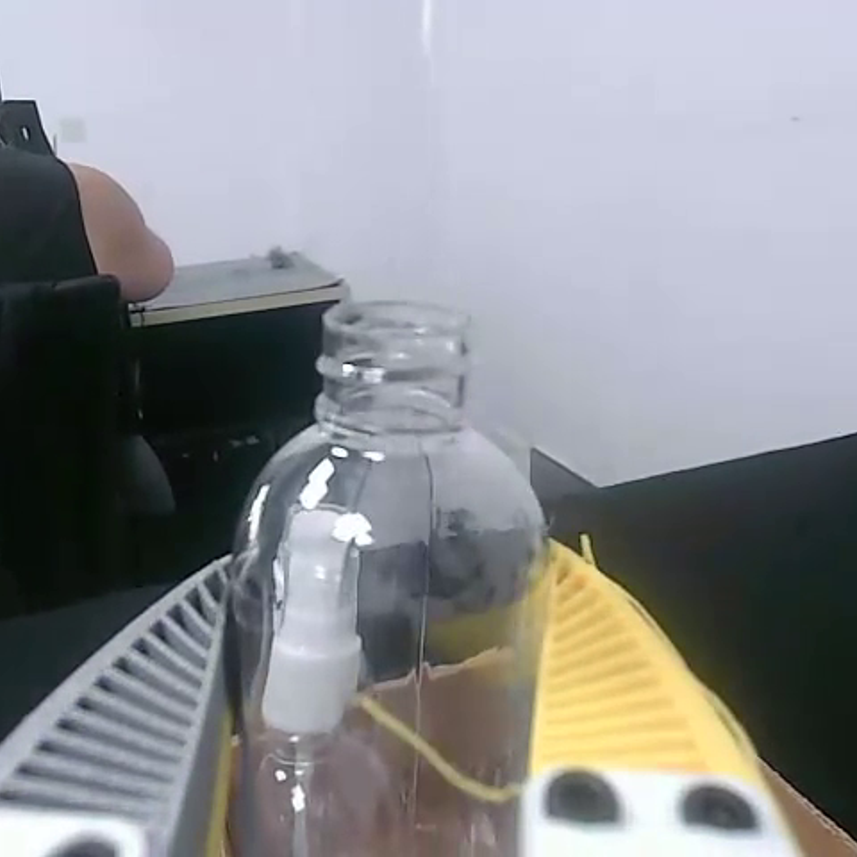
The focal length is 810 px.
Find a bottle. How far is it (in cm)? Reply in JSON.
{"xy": [390, 557], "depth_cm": 10.0}
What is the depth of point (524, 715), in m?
0.105
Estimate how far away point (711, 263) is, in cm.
102.6
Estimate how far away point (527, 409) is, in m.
1.587
